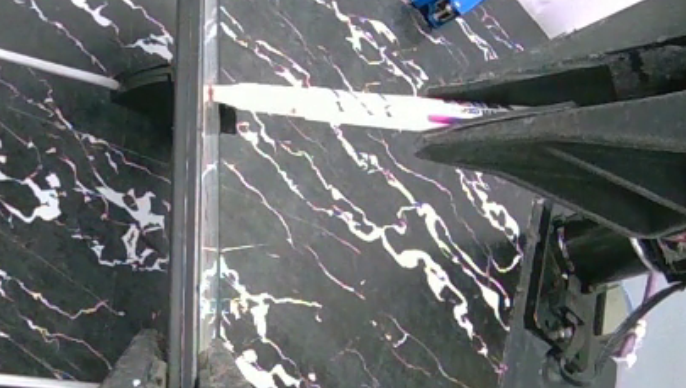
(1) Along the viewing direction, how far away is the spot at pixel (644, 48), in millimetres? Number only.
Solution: 215
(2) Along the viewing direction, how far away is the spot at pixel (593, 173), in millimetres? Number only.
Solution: 240
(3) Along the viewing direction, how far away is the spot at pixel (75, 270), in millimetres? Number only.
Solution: 314
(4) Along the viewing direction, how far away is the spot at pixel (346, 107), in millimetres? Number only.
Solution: 230
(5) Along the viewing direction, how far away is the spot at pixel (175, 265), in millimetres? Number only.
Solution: 130
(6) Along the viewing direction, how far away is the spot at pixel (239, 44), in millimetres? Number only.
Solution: 456
